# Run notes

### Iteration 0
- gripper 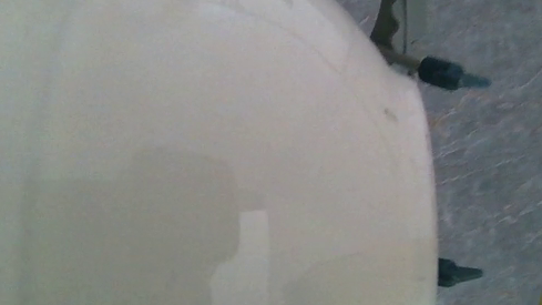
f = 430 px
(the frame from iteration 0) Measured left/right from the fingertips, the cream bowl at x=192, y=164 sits 2 cm to the left.

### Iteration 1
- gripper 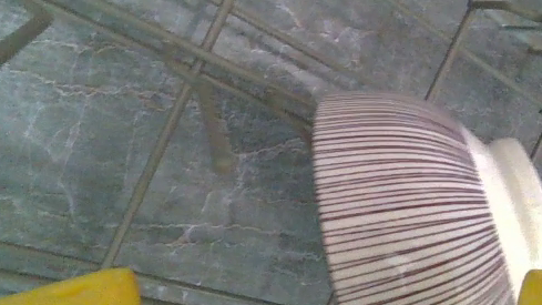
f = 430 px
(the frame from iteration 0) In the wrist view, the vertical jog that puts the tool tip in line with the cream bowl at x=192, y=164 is 4 cm up.
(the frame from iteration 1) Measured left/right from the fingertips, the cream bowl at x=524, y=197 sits 6 cm to the right.
